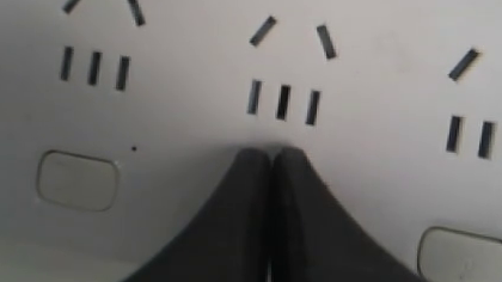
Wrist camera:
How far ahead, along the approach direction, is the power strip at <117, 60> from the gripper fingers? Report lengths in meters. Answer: 0.015 m ahead.
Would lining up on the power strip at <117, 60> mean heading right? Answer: No
